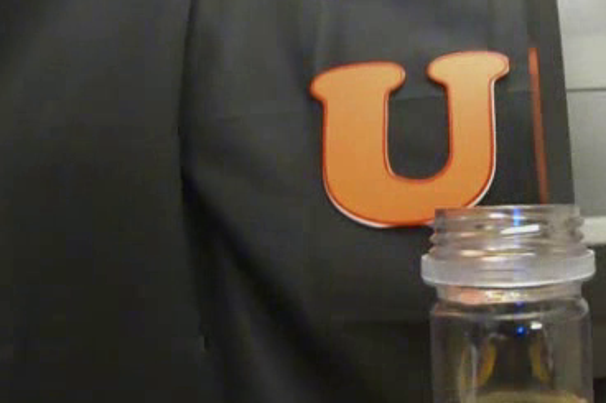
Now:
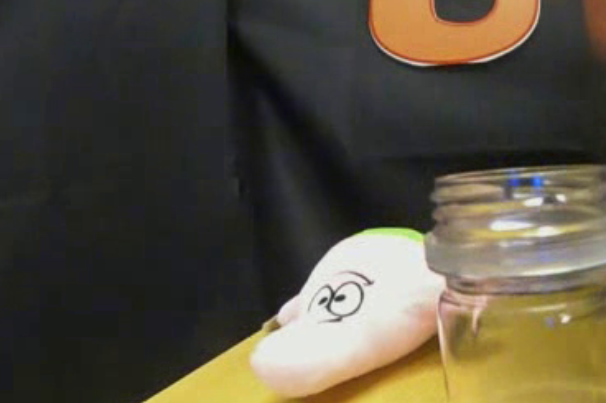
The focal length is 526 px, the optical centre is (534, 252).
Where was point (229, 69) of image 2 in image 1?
[186, 221]
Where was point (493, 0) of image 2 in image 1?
[447, 153]
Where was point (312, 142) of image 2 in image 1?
[272, 295]
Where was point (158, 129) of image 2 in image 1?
[120, 282]
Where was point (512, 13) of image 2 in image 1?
[467, 168]
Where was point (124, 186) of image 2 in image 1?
[91, 342]
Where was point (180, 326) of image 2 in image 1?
out of view
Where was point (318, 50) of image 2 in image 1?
[273, 200]
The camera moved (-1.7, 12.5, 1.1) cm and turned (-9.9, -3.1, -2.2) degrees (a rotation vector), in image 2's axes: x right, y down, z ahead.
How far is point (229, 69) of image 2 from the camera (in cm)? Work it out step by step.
In image 1: (186, 221)
Lens distortion: too large to triangulate
Depth: about 69.9 cm
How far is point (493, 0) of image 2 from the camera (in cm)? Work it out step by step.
In image 1: (447, 153)
Lens distortion: too large to triangulate
Depth: about 67.6 cm
